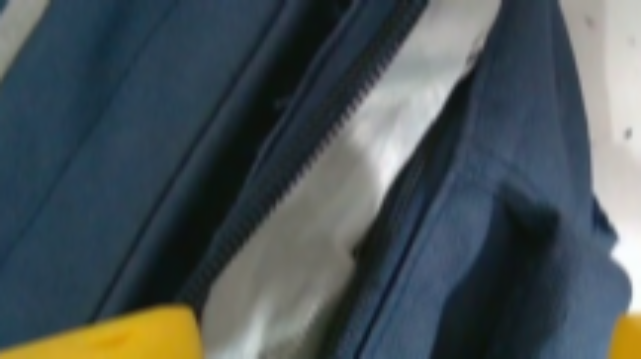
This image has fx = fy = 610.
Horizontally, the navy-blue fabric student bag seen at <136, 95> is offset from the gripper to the left.
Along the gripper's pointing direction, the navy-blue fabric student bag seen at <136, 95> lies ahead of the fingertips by 4 cm.
